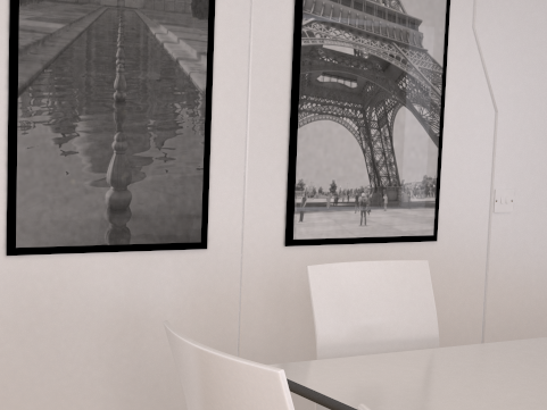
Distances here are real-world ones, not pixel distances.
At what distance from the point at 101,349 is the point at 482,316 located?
1866mm

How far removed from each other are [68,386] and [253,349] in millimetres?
778

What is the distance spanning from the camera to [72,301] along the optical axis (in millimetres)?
3589

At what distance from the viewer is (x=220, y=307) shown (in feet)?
12.8

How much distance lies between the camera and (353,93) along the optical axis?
414 centimetres

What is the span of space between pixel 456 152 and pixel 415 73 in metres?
0.43

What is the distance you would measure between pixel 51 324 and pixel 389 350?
1.21m

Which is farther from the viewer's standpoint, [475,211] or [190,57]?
[475,211]

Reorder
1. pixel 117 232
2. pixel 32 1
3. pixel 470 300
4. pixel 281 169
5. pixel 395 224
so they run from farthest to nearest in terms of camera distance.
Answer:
pixel 470 300 → pixel 395 224 → pixel 281 169 → pixel 117 232 → pixel 32 1

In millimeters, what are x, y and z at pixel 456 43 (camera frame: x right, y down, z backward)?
(789, -698, -4427)

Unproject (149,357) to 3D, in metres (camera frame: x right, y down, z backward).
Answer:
(-0.47, 0.57, -3.77)

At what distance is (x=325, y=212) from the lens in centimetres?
412

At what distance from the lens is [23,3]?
3389mm

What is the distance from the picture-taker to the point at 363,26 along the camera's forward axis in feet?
13.6

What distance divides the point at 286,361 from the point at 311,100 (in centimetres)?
106

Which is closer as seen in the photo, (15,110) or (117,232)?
(15,110)

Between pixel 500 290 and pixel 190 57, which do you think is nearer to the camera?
pixel 190 57

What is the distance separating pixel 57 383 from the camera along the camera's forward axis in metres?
3.59

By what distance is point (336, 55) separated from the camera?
408cm

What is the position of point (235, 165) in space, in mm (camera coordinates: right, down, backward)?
(-146, -154, -3898)

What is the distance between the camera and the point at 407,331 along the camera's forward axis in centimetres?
325

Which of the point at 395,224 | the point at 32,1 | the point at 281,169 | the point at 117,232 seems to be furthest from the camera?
the point at 395,224

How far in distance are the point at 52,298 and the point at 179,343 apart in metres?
1.61
